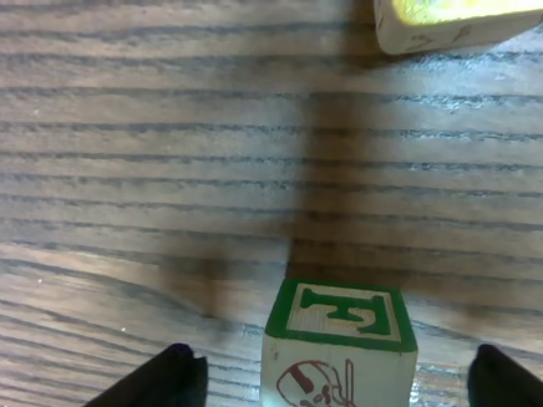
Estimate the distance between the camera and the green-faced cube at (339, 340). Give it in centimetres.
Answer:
7.8 centimetres
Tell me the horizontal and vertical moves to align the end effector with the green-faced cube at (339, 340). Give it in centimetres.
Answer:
0.4 centimetres to the right and 1.8 centimetres up
